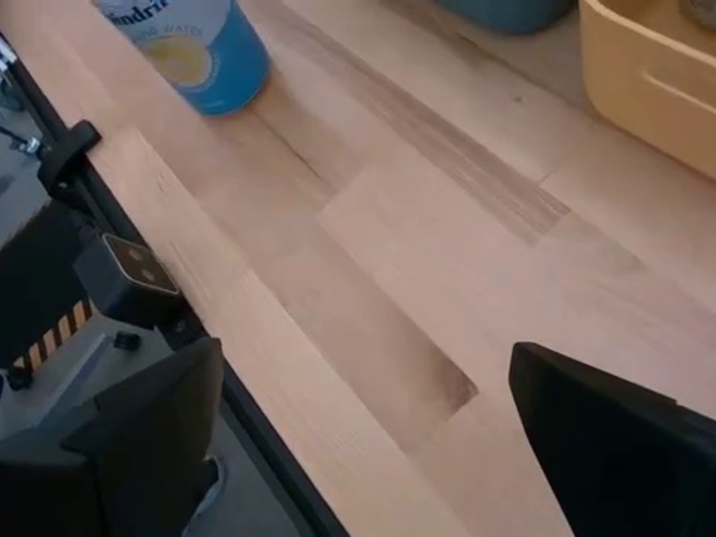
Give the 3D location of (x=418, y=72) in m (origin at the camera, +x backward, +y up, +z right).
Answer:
(-0.295, 0.119, 0.036)

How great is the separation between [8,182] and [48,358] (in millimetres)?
758

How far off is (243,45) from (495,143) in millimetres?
164

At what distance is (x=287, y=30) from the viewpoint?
0.34m

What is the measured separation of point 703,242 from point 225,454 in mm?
1109

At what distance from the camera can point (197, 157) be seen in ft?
1.07

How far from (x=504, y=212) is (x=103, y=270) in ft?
0.71

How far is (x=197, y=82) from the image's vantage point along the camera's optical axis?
11.60 inches

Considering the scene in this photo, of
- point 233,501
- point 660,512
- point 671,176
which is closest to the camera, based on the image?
point 660,512

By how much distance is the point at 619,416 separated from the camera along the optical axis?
7.5 cm

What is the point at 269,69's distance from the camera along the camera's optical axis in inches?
12.94

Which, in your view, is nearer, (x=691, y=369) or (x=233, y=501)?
(x=691, y=369)

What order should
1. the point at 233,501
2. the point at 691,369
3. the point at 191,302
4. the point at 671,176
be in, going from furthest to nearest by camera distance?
the point at 233,501 → the point at 191,302 → the point at 671,176 → the point at 691,369

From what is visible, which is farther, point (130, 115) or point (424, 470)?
point (130, 115)

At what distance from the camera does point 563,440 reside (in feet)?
0.29

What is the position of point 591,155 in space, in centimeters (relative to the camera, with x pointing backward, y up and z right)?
(-25.1, 5.7, 11.7)

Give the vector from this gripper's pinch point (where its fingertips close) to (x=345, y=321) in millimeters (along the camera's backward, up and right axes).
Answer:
(-151, -10, -10)

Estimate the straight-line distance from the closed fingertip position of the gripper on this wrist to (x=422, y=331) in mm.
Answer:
142

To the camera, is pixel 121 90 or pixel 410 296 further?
pixel 121 90

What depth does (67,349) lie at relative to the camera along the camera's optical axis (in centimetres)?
135.4

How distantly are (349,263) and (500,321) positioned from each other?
8.5 centimetres

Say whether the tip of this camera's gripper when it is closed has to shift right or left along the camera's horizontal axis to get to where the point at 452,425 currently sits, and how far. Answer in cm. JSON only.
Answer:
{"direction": "right", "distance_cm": 4.2}

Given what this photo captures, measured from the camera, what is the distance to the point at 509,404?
22.7cm

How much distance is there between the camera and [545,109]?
266 mm

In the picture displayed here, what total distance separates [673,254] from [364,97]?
7.32 inches

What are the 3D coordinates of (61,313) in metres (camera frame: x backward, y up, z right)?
(-1.401, -0.139, -0.906)

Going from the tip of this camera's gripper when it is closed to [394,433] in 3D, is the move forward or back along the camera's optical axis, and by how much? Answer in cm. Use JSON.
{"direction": "forward", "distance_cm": 12.7}
